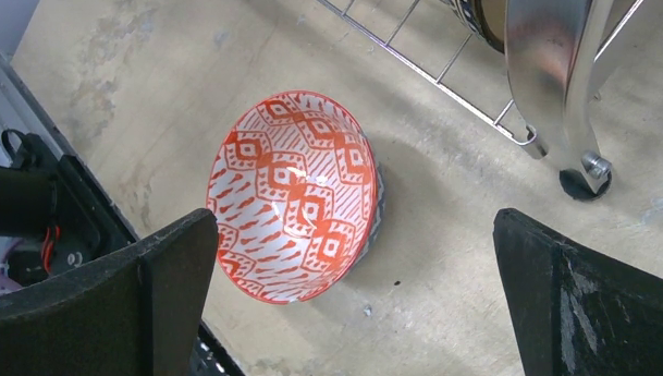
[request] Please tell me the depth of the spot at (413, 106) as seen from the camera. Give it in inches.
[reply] 11.3 inches.
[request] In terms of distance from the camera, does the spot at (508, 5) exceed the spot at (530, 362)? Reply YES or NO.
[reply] NO.
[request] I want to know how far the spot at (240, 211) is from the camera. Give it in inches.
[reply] 11.9 inches.
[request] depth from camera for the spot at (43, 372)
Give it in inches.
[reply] 2.8 inches.
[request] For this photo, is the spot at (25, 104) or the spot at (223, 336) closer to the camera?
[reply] The spot at (223, 336).
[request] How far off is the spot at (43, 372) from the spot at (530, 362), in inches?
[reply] 4.1 inches.
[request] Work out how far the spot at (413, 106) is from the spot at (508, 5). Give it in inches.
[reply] 7.4 inches.
